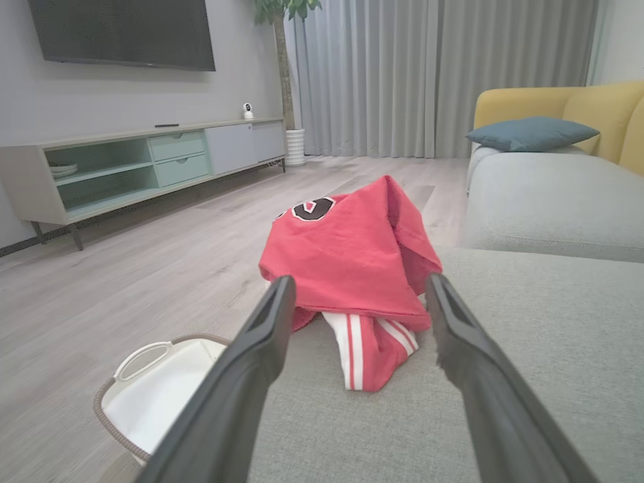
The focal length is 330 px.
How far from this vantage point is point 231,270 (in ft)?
4.53

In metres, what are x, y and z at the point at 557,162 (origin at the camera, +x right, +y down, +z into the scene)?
(0.903, -0.307, 1.171)

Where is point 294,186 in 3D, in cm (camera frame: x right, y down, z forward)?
(-21.7, -44.4, 270.5)

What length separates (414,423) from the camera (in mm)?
236

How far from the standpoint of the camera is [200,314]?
1094 mm

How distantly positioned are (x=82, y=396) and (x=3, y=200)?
54.88 inches

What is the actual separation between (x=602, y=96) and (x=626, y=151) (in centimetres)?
56.0

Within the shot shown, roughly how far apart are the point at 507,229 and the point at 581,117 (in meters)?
1.78

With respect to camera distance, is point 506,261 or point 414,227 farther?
point 506,261

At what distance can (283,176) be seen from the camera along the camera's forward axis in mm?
3104

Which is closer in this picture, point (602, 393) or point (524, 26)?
point (602, 393)

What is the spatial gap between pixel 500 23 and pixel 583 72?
3.010 ft

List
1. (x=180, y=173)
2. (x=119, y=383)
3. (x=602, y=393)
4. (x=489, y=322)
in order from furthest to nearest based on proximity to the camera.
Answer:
1. (x=180, y=173)
2. (x=119, y=383)
3. (x=489, y=322)
4. (x=602, y=393)

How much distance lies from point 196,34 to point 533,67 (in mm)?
2995

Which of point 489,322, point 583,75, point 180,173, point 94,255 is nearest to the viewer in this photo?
point 489,322

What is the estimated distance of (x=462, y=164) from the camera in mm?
3167

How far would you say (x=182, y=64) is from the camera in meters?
2.43

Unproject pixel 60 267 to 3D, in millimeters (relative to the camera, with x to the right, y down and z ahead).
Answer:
(-1146, 115, 1530)

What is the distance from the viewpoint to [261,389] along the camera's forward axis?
7.6cm

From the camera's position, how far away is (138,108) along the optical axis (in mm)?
2252

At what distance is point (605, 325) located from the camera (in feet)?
0.95

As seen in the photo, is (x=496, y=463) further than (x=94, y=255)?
No

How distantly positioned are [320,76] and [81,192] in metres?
2.92
